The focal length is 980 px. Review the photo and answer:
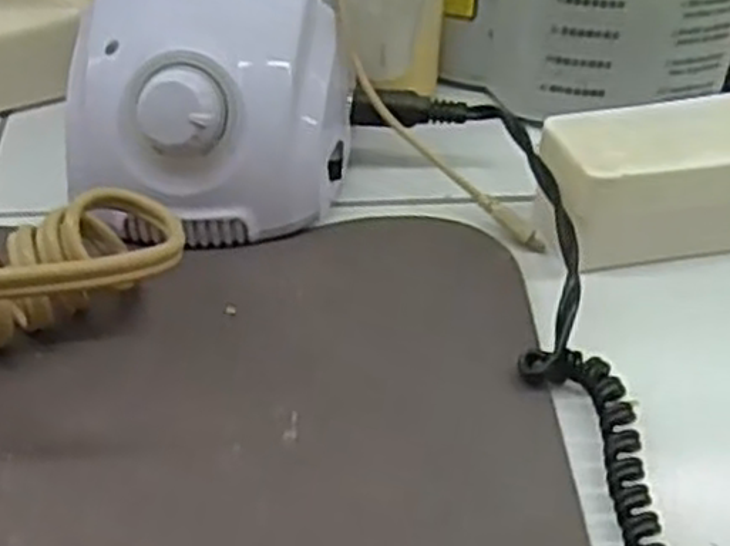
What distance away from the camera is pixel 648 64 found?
420 mm

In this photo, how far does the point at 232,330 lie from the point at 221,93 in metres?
0.084

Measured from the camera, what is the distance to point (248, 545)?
10.47 inches

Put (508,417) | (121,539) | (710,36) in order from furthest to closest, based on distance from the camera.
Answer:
(710,36) → (508,417) → (121,539)

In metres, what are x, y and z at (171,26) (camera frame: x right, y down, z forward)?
(-0.070, -0.089, 0.358)

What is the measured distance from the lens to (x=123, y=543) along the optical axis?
263 millimetres

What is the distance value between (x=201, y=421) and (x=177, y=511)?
0.034 meters

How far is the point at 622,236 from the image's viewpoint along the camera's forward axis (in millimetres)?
360

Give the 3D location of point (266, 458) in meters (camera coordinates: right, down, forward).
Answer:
(-0.029, 0.056, 0.290)

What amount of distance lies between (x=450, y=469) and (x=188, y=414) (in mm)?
82

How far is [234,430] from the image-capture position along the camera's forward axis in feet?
0.978

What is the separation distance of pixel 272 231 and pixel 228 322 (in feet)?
0.159

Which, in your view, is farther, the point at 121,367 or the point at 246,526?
the point at 121,367

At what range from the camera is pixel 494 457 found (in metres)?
0.297

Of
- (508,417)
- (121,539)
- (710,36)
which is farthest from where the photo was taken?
(710,36)

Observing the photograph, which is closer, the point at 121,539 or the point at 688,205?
the point at 121,539

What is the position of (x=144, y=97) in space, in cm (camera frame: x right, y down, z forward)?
(-7.5, -5.9, 33.1)

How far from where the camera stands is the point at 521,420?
308 mm

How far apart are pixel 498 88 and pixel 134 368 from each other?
227 millimetres

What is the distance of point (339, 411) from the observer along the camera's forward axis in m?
0.305

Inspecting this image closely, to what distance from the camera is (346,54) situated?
38.5cm

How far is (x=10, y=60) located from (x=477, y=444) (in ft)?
0.889

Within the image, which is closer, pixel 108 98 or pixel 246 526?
pixel 246 526
